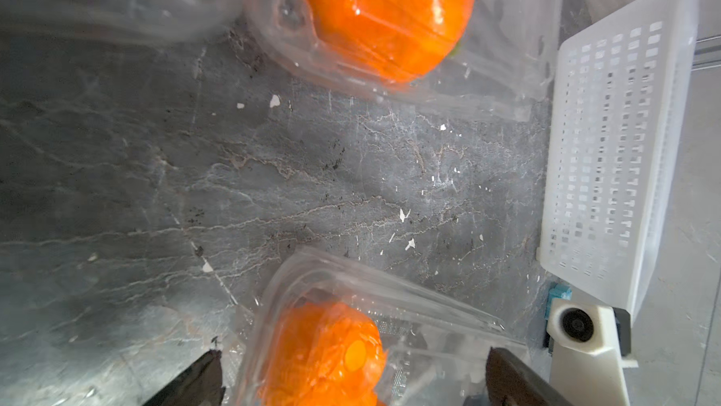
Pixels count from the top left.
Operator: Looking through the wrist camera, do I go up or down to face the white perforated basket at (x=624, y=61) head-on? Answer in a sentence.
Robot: Move up in the image.
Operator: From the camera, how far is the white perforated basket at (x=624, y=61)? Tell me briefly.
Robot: Roughly 272 mm.
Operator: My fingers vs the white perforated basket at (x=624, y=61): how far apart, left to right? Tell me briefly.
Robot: Maybe 271 mm to the right.
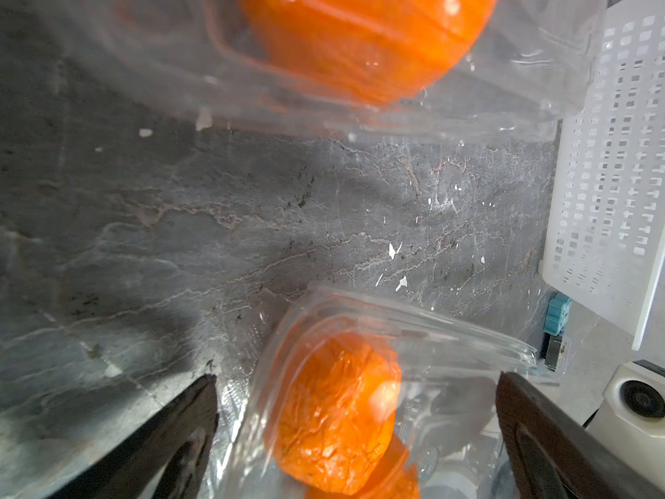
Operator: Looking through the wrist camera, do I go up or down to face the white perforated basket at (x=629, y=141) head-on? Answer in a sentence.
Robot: Move up in the image.
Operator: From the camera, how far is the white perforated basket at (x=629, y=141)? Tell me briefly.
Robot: Roughly 265 mm.
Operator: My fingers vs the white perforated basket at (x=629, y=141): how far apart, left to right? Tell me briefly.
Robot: Maybe 253 mm to the right.
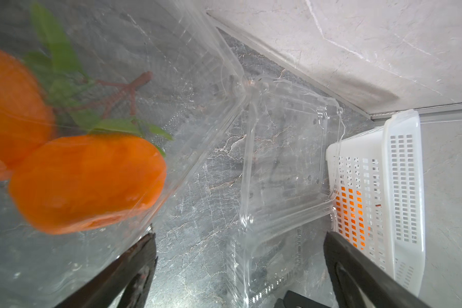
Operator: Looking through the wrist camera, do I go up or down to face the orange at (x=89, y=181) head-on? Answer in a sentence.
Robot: Move up in the image.
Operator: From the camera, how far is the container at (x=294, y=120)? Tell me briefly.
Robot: Roughly 281 mm.
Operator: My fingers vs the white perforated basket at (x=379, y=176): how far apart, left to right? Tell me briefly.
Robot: Maybe 199 mm to the right.
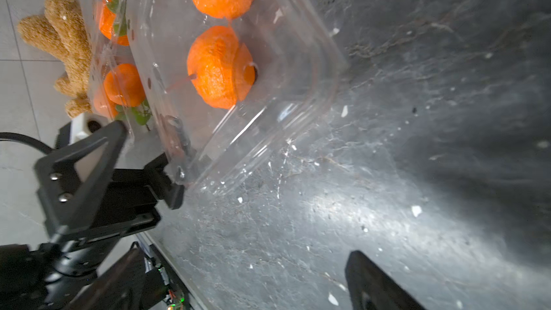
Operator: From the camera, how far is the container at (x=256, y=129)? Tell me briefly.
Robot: Roughly 199 mm.
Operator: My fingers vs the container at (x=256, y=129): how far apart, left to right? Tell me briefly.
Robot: Maybe 6 mm to the right.
